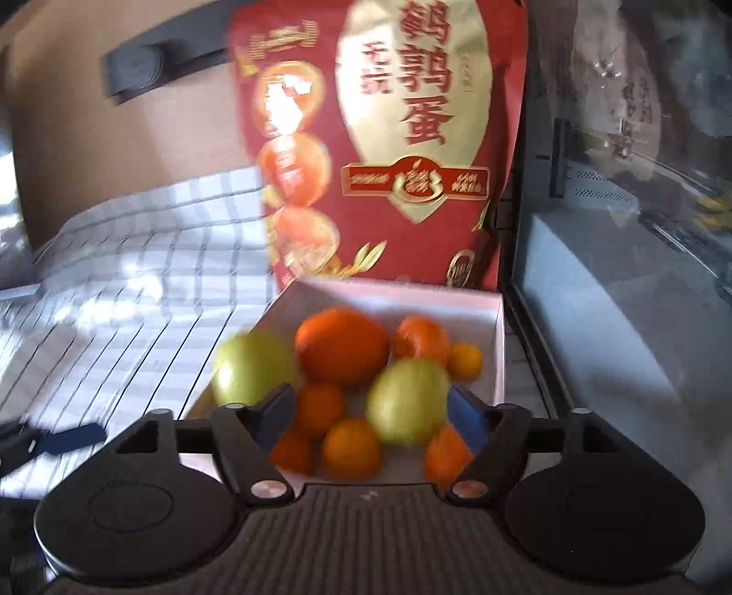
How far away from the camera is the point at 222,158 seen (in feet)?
1.221

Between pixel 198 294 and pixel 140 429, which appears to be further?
pixel 198 294

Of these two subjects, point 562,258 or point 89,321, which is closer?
point 562,258

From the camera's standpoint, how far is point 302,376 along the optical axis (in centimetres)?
26.6

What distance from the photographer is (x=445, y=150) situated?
0.240m

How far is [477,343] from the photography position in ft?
0.982

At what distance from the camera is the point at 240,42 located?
0.791 ft

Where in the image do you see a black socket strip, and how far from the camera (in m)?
(137, 69), 0.266 m

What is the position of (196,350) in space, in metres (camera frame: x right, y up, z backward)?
(-0.197, -0.048, -0.355)

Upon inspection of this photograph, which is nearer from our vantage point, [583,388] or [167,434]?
[167,434]

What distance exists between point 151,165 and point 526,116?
1.526 ft

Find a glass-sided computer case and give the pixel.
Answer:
(618, 229)

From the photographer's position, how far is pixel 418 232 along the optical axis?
281 millimetres

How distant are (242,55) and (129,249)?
310 millimetres

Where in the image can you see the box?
(499,330)

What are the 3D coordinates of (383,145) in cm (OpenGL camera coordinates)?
(1.1, 12.9, -24.9)

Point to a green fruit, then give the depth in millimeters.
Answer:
(407,398), 216 millimeters

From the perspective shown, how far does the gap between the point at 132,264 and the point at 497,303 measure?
0.457 metres

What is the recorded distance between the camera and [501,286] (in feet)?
1.138

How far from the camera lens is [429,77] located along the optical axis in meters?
0.213

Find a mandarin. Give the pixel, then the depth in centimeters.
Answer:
[421, 341], 25.7 centimeters

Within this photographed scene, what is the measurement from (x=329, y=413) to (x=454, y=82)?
262 mm
